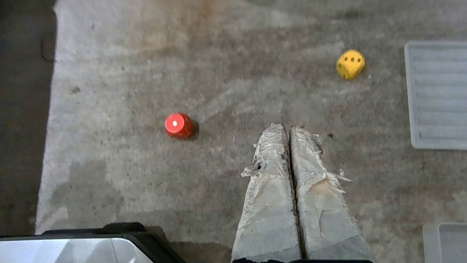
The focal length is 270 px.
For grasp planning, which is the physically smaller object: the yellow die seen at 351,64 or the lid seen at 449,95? the yellow die
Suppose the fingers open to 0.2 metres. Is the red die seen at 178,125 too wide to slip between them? no
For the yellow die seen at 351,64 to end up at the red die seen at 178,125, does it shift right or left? left
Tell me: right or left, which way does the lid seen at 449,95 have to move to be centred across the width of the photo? left
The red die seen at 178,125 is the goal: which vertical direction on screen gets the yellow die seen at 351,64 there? down
